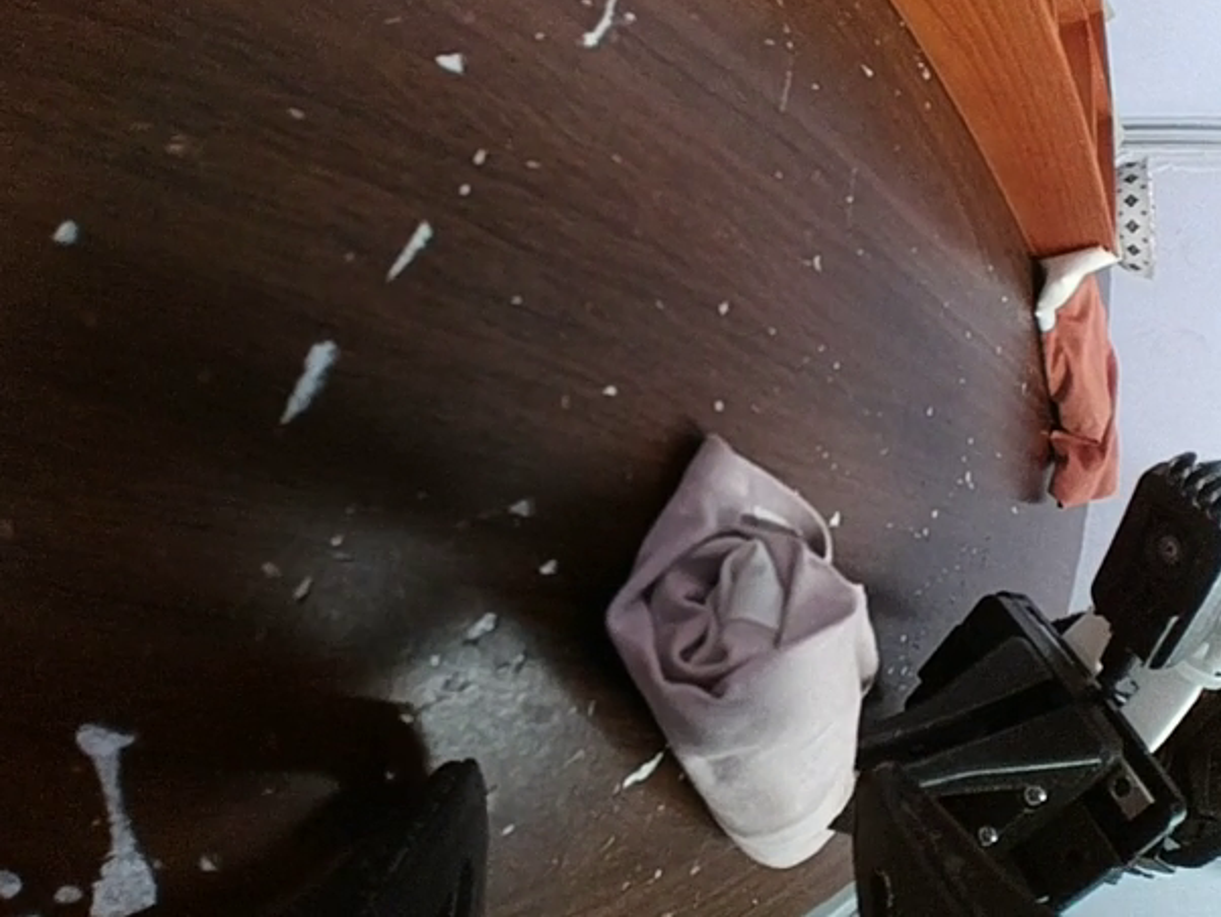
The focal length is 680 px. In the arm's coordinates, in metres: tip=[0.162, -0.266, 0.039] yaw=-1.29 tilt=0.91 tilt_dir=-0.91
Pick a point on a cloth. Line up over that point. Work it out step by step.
Cloth: pixel (741, 633)
Going straight down, the gripper lands at: (541, 727)
Gap right in the picture ≈ 0.026 m
Gap up in the picture ≈ 0.017 m
Picture right, in the arm's axes = (cos(yaw), sin(yaw)) = (cos(-1.29), sin(-1.29)) = (0.277, -0.961)
Picture up, in the arm's axes = (-sin(yaw), cos(yaw)) = (0.961, 0.277)
Move = gap right × picture right + gap up × picture up = 0.026 × (0.277, -0.961) + 0.017 × (0.961, 0.277) = (0.024, -0.020) m
Goal = tip + move = (0.162, -0.266) + (0.024, -0.020) = (0.186, -0.286) m
Distance to move = √(0.024² + (-0.020)²) = 0.031 m
Lined up already (within 0.02 m)? 0.031 ≥ 0.02, so no
